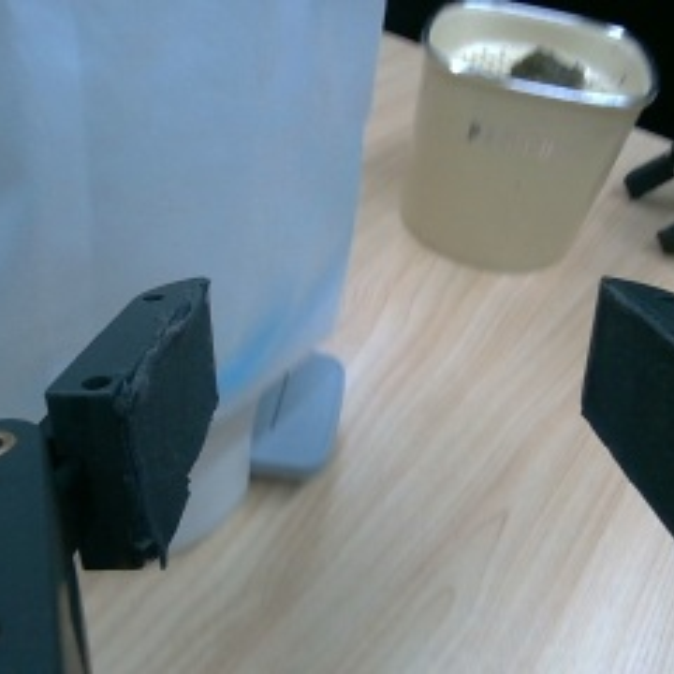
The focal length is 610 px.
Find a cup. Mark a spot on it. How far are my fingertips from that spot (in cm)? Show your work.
Where the fingertips would meet: at (414, 348), depth ~ 11.2 cm
Cup: at (543, 124), depth ~ 34.4 cm
Forward = object depth - fingertip depth = 34.4 - 11.2 = 23.2 cm
Right of the fingertips ~ 9.4 cm
Down from the fingertips ~ -12.2 cm
Straight-line distance = sqrt(forward**2 + right**2 + down**2) = sqrt(23.2**2 + 9.4**2 + (-12.2)**2) = 27.8 cm
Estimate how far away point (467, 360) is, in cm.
36.4
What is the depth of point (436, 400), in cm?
34.0
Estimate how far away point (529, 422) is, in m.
0.337
